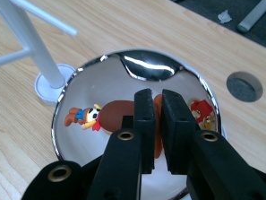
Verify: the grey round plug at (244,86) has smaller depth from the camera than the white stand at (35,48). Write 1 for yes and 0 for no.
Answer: 0
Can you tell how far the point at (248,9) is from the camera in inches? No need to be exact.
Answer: 49 inches
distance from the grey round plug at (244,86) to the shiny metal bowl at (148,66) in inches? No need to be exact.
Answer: 8 inches
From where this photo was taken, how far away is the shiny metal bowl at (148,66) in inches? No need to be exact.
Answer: 6 inches
